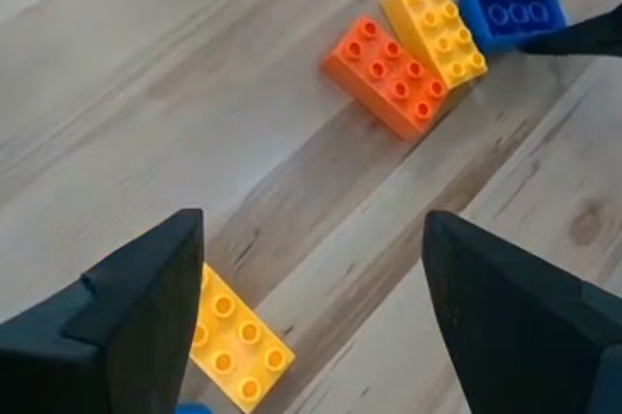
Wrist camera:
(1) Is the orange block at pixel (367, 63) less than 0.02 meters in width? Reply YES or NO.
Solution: NO
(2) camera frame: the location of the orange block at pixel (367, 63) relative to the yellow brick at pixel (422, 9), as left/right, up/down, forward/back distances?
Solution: Left by 0.034 meters; down by 0.033 meters; back by 0.019 meters
